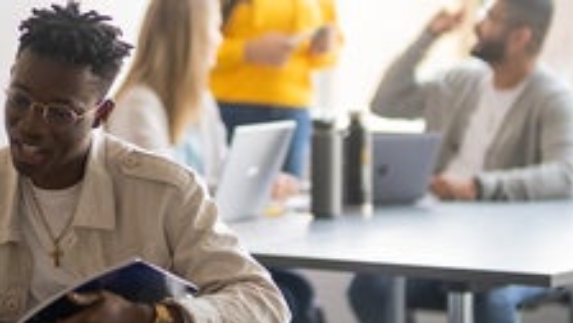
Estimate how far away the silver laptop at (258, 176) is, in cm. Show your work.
Edges: (266, 123), (236, 222)
Actual size: about 21.5 cm
Apparent size = sqrt((266 - 236)^2 + (222 - 123)^2) = 103 px
Focal length: about 1870 px
Distance = focal length * actual size / apparent size = 1870 * 21.5 / 103 = 390.3 cm
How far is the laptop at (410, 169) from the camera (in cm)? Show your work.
Edges: (405, 133), (405, 205)
Actual size: about 16.2 cm
Apparent size = 205 - 133 = 72 px
Distance = focal length * actual size / apparent size = 1870 * 16.2 / 72 = 420.8 cm
